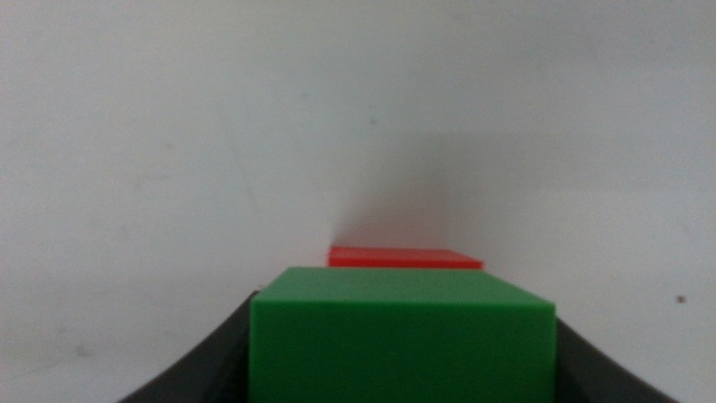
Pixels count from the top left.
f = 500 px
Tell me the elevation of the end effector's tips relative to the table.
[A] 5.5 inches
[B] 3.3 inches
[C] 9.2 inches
B
